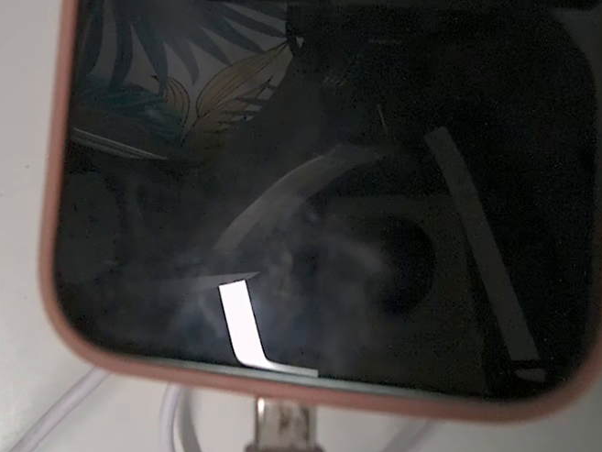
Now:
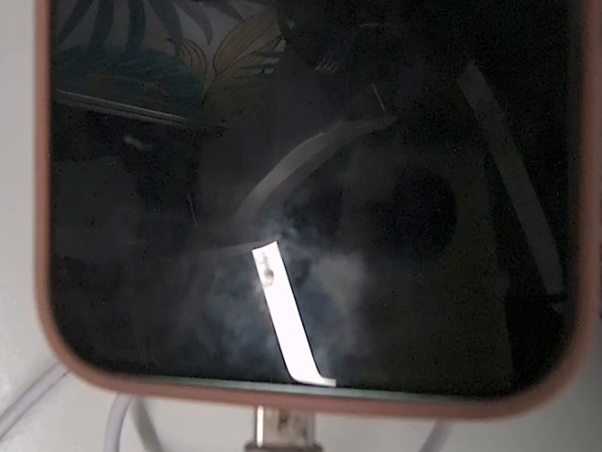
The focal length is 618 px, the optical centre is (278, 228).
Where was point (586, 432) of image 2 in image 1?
out of view
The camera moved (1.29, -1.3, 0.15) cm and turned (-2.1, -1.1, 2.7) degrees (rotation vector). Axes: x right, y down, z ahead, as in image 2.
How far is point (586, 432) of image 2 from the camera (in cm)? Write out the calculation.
Same point in image 1: out of view, so can't triangulate
Depth by eye ≈ 19.6 cm
